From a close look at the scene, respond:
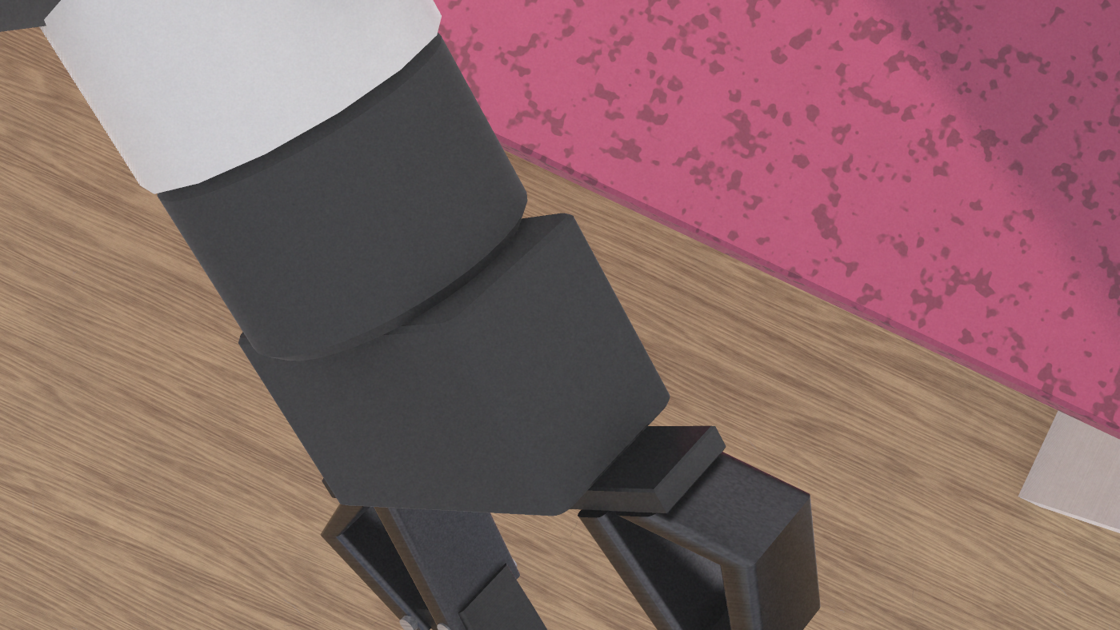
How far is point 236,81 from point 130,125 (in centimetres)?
2.6

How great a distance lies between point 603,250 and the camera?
5.027 ft

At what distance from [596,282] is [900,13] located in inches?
14.22

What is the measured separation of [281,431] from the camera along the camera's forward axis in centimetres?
152.9

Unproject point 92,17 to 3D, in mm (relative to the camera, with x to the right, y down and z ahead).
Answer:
(-84, -53, 325)

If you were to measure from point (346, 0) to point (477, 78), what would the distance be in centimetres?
35.5

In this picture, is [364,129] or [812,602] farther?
[812,602]

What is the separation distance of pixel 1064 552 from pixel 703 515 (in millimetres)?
1253

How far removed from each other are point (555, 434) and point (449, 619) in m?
0.094

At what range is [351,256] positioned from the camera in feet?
1.120

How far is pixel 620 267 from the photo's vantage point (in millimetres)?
1532

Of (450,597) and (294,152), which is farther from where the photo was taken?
(450,597)

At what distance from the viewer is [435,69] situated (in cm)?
35.0

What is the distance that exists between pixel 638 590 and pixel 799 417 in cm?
117.7

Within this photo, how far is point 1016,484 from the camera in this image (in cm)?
152.9

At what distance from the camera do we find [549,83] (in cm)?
68.5

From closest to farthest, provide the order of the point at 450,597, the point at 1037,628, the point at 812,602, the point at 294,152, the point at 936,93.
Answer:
the point at 294,152
the point at 812,602
the point at 450,597
the point at 936,93
the point at 1037,628

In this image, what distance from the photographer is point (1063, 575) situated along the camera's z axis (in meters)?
1.527

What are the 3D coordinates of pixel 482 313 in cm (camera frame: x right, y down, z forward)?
(-1.5, 0.0, 34.2)

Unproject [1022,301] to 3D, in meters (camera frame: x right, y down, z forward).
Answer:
(0.174, -0.005, 0.683)

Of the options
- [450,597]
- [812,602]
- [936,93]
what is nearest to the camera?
[812,602]

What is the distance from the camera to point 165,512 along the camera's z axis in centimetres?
152.8
